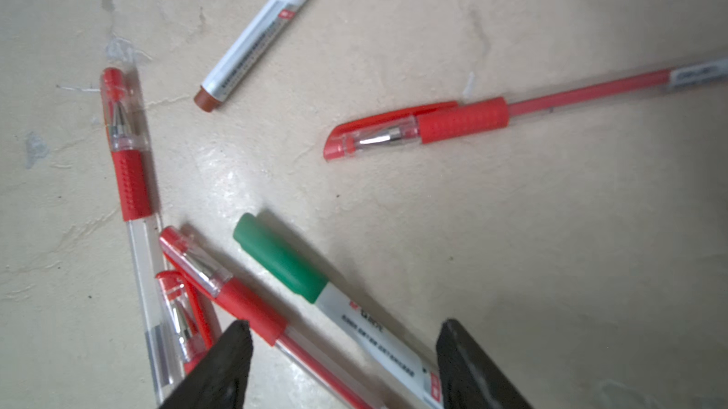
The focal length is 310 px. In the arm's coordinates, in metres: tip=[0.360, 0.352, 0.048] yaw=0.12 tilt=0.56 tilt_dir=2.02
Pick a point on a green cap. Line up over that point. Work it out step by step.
Green cap: pixel (279, 264)
Going straight down, the gripper lands at: (359, 310)
Gap right in the picture ≈ -0.031 m
Gap up in the picture ≈ 0.017 m
Picture right, in the arm's axes = (cos(yaw), sin(yaw)) = (cos(0.12), sin(0.12)) = (0.993, 0.120)
Picture up, in the arm's axes = (-sin(yaw), cos(yaw)) = (-0.120, 0.993)
Move = gap right * picture right + gap up * picture up = -0.031 * (0.993, 0.120) + 0.017 * (-0.120, 0.993) = (-0.033, 0.013) m
Target = tip + move = (0.360, 0.352) + (-0.033, 0.013) = (0.327, 0.365) m
Length of the move = sqrt((-0.033)^2 + 0.013^2) = 0.035 m
Lined up to begin with (within 0.02 m)? 0.035 >= 0.02, so no
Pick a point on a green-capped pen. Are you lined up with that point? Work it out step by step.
Green-capped pen: pixel (366, 335)
Going straight down, the gripper lands at: (359, 310)
Gap right in the picture ≈ 0.003 m
Gap up in the picture ≈ -0.008 m
Picture right, in the arm's axes = (cos(yaw), sin(yaw)) = (cos(0.12), sin(0.12)) = (0.993, 0.120)
Picture up, in the arm's axes = (-sin(yaw), cos(yaw)) = (-0.120, 0.993)
Move = gap right * picture right + gap up * picture up = 0.003 * (0.993, 0.120) + (-0.008) * (-0.120, 0.993) = (0.004, -0.008) m
Target = tip + move = (0.360, 0.352) + (0.004, -0.008) = (0.364, 0.344) m
Length of the move = sqrt(0.004^2 + (-0.008)^2) = 0.009 m
Lined up (within 0.02 m)? 0.009 < 0.02, so yes
